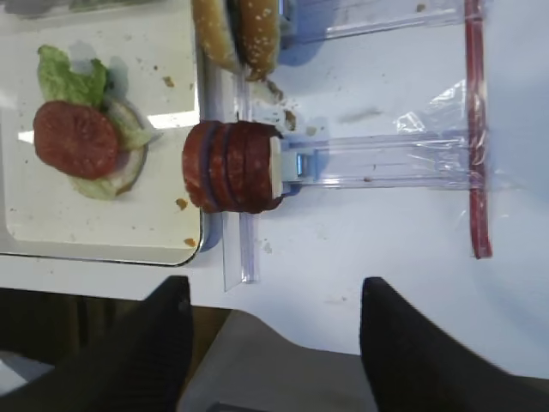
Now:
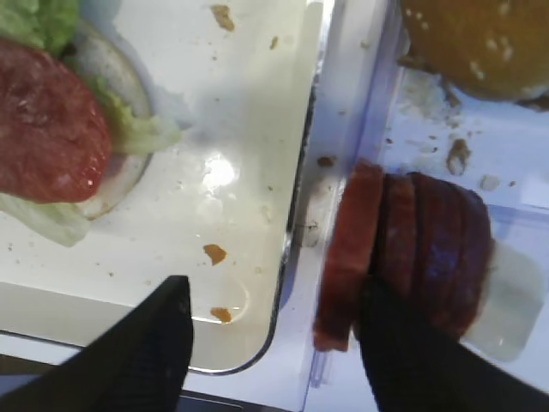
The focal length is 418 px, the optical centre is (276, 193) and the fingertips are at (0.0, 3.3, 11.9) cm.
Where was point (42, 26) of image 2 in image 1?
[90, 97]
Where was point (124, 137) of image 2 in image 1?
[125, 141]
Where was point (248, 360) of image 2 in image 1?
[192, 254]
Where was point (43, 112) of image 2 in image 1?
[90, 132]
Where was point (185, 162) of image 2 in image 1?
[162, 155]
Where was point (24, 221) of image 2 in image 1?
[86, 192]
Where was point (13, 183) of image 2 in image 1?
[80, 171]
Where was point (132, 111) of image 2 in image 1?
[127, 127]
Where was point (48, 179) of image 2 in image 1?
[93, 164]
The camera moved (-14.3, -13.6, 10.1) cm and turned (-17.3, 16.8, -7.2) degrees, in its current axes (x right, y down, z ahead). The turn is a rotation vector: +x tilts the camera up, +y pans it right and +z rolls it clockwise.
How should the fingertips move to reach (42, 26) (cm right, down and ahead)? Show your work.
Same point in image 1: (90, 97)
Lens distortion: small
Without the rotation = (90, 97) rotated by (17.3, -16.8, 7.2) degrees = (-104, -136)
Disparity in y = -136 - 26 = -162 px
Pixels from centre = -136 - 193 = -329 px
Depth = (focal length · move down - pixels from centre · move ahead) / disparity = (418 · (-13.6) - (-329) · 10.1) / (-162) = (-5684.8 - (-3322.9)) / (-162) = -2361.9 / (-162) = 14.6 cm
Right of the camera = (x - centre x) · depth / focal length = (42 - 276) · 14.6 / 418 = -8.2 cm
Down from the camera = (y - centre y) · depth / focal length = (26 - 193) · 14.6 / 418 = -5.8 cm
From the fingertips = (right, down, depth) - fingertips = (-8.2, -5.8, 14.6) - (0.0, 3.3, 11.9) = (-8.2, -9.1, 2.7) cm
Is that point where the fingertips would close? no
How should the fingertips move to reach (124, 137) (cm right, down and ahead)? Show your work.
Same point in image 1: (125, 141)
Lens distortion: small
Without the rotation = (125, 141) rotated by (17.3, -16.8, 7.2) degrees = (-43, -55)
Disparity in y = -55 - 137 = -192 px
Pixels from centre = -55 - 193 = -248 px
Depth = (focal length · move down - pixels from centre · move ahead) / disparity = (418 · (-13.6) - (-248) · 10.1) / (-192) = (-5684.8 - (-2504.8)) / (-192) = -3180 / (-192) = 16.6 cm
Right of the camera = (x - centre x) · depth / focal length = (124 - 276) · 16.6 / 418 = -6.0 cm
Down from the camera = (y - centre y) · depth / focal length = (137 - 193) · 16.6 / 418 = -2.2 cm
From the fingertips = (right, down, depth) - fingertips = (-6.0, -2.2, 16.6) - (0.0, 3.3, 11.9) = (-6.0, -5.5, 4.7) cm
Is that point where the fingertips would close? no
